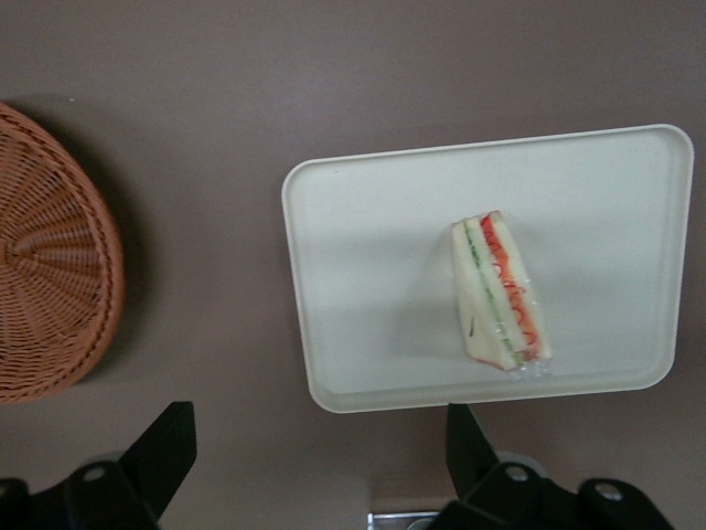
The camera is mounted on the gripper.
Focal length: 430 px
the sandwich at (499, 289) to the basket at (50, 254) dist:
42.8 cm
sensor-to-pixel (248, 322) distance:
44.8 cm
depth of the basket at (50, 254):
41.8 cm
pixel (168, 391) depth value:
47.1 cm
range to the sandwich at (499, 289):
36.5 cm
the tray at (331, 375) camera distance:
46.1 cm
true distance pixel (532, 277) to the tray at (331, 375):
23.1 cm
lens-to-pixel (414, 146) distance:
39.8 cm
